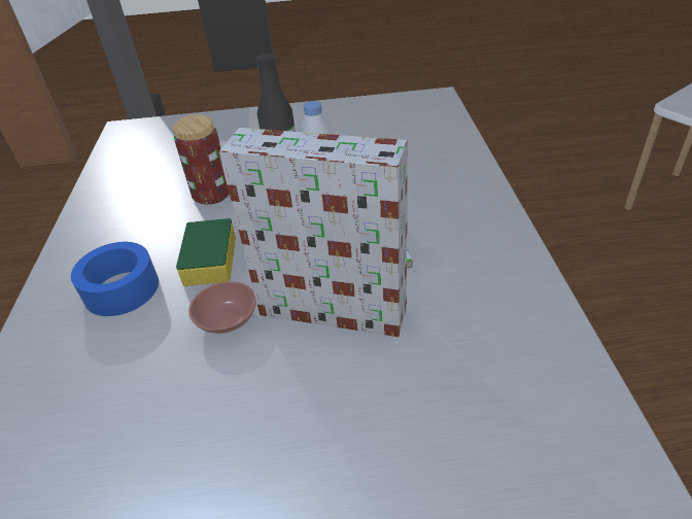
Query: Give me the range from the camera to the jar located at [201, 159]. Give it in centimetres. Digits only.
Result: 91.1
Query: Can you tell how far the box located at [322, 226] is from the camera? Give it in centimetres. Digits only.
Result: 62.4
Query: Please give distance of the jar located at [201, 159] from the point at [394, 261]. Give it in centimetres. Digits only.
Result: 44.1
Query: what is distance of the point at [186, 275] to the camera
Give it in centimetres. Digits only.
Result: 80.4
Query: Which is nearer in depth, the sponge located at [206, 252] or the point at [58, 497]?
Result: point at [58, 497]
Query: distance from camera to the point at [394, 261]? Give it in centimetres. Digits only.
Result: 63.0
Query: If I'm looking through this camera, how far away is the point at [34, 494]? Give it in centimetres. Digits only.
Result: 58.9
Query: Of the two, the point at [204, 310] and the point at [333, 197], which is closest to the camera?
Result: point at [333, 197]
